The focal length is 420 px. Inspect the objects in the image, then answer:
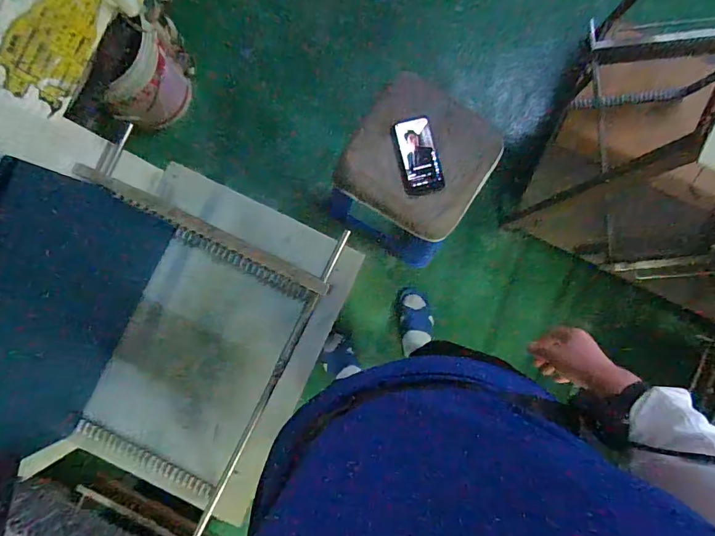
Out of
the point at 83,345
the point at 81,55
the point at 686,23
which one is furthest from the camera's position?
the point at 686,23

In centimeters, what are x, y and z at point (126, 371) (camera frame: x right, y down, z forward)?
(-47.5, 21.4, 85.7)

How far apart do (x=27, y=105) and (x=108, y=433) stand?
0.646 meters

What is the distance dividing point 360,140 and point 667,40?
752 millimetres

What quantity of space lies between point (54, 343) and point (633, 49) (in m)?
1.373

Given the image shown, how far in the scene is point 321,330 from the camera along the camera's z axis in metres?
0.878

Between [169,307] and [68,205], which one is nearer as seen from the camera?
[68,205]

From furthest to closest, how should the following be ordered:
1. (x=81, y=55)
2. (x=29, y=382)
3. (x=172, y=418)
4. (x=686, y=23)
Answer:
(x=686, y=23) → (x=172, y=418) → (x=29, y=382) → (x=81, y=55)

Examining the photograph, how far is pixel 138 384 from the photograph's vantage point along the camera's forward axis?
2.829 feet

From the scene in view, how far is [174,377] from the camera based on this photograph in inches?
34.40

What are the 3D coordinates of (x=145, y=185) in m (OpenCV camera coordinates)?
(-0.418, -0.163, 0.819)

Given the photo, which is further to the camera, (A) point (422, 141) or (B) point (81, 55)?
(A) point (422, 141)

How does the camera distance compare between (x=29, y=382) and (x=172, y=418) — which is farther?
(x=172, y=418)

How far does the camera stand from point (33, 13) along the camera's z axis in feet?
1.502

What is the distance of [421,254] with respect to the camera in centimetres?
132.1

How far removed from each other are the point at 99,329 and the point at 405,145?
700 millimetres

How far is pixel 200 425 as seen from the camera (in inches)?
34.18

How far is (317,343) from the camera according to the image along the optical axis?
0.878m

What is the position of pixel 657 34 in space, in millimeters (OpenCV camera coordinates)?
(719, -560, 998)

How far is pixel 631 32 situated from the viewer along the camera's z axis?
1.055 m

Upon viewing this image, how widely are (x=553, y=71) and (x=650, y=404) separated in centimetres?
126.3

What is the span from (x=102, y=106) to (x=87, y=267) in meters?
0.553

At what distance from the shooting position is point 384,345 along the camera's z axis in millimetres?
1361
